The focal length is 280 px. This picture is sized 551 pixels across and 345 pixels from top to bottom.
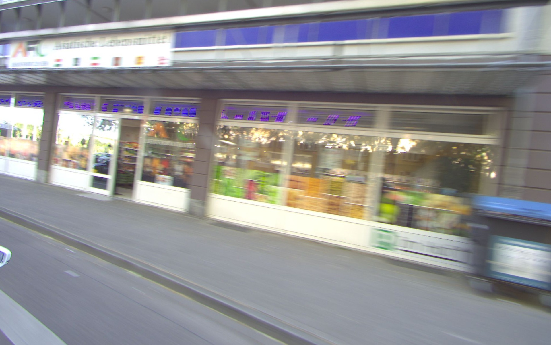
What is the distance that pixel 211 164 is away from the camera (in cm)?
720

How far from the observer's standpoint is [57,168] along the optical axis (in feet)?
31.0

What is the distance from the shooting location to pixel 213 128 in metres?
7.15

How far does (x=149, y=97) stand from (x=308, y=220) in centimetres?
559

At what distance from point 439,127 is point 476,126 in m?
0.74

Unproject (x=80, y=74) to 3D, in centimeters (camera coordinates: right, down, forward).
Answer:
(-495, -256, 715)

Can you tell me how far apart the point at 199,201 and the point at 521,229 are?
6.34 meters

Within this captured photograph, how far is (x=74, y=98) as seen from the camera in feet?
30.9

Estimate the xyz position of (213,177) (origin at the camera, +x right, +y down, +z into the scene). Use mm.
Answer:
(-1625, -73, 7268)

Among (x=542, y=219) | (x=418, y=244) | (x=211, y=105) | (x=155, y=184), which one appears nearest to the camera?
(x=542, y=219)

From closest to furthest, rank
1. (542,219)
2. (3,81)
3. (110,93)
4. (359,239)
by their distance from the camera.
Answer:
(542,219) → (359,239) → (110,93) → (3,81)

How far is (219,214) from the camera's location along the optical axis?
23.6 feet

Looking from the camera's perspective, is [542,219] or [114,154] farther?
[114,154]

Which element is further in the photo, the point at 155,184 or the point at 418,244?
the point at 155,184

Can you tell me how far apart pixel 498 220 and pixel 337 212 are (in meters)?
2.77

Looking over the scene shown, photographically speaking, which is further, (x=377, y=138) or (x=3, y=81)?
(x=3, y=81)

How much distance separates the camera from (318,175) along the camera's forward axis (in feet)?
59.5

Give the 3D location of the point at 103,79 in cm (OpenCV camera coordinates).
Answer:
(-450, -251, 734)

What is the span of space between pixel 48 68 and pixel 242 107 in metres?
5.34

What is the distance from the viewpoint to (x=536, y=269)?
390cm

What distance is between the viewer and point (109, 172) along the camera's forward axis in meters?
8.40

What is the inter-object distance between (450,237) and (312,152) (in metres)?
13.0

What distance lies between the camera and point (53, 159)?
954 centimetres
